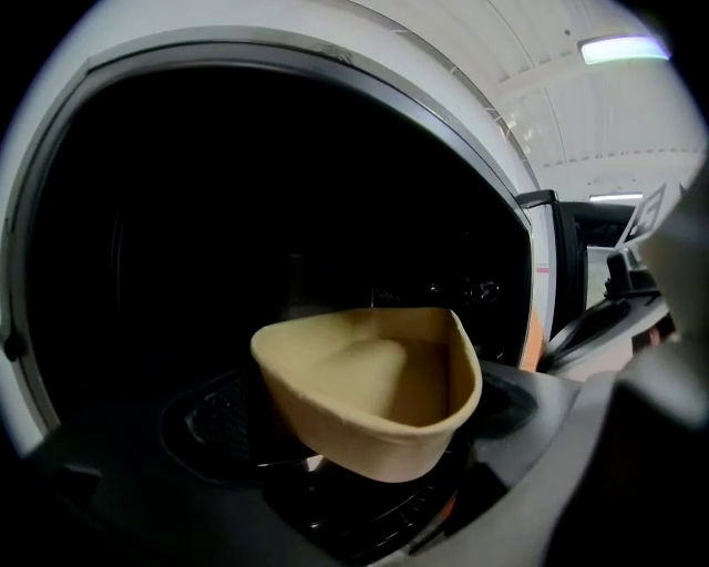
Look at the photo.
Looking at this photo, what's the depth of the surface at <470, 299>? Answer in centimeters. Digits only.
16.9

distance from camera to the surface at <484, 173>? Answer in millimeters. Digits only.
74

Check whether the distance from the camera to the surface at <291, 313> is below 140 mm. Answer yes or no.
no

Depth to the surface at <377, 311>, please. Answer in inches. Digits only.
7.5

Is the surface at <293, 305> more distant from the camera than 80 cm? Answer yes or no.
no

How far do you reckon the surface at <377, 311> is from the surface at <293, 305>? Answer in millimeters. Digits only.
208

